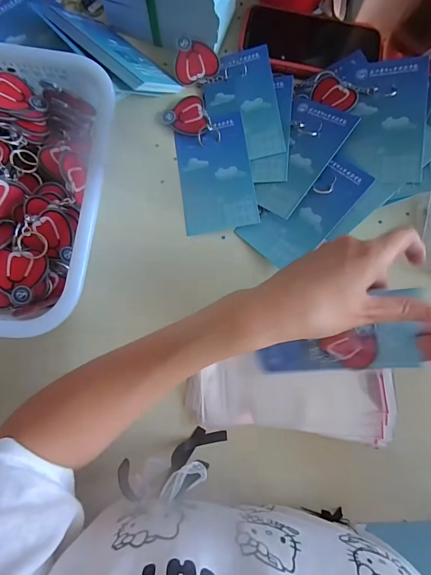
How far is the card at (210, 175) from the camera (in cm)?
38.6
